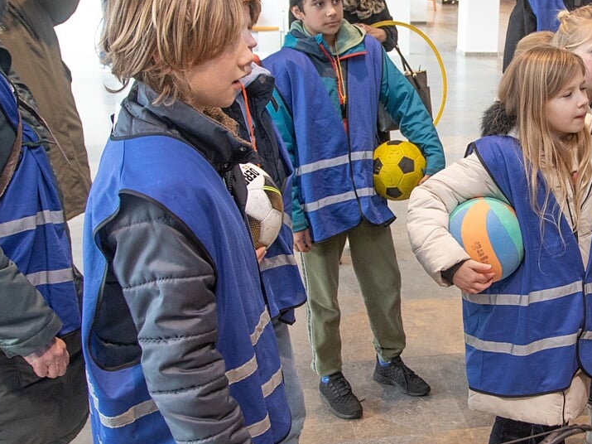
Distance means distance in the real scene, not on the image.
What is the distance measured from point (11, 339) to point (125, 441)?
33 cm

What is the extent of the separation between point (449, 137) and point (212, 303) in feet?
21.6

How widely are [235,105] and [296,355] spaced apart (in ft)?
6.36

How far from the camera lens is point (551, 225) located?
217cm

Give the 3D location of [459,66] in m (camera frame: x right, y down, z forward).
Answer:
(2.35, -2.21, 12.61)

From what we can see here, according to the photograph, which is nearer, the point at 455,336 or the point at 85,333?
the point at 85,333

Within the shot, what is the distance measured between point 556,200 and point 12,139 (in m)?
1.24

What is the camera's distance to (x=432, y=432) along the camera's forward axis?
3183 mm

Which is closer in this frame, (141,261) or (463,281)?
(141,261)

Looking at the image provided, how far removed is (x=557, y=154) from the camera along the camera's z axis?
2.19 m

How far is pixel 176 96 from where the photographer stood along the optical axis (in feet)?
5.24

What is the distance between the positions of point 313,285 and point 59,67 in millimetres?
1148

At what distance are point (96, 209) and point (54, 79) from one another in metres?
1.49

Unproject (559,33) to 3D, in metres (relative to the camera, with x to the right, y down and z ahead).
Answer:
(0.77, -0.55, 2.56)

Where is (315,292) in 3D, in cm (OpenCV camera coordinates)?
(8, 27, 337)

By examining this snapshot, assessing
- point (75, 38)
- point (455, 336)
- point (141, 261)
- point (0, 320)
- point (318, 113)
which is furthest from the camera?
point (75, 38)

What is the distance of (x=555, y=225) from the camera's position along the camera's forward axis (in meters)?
2.17

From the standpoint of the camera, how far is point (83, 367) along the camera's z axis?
205 cm

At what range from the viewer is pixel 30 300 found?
182cm

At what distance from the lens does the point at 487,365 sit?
226 centimetres

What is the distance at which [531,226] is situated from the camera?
217 cm

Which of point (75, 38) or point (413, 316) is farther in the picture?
point (75, 38)

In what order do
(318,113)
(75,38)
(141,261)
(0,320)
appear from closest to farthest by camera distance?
(141,261), (0,320), (318,113), (75,38)
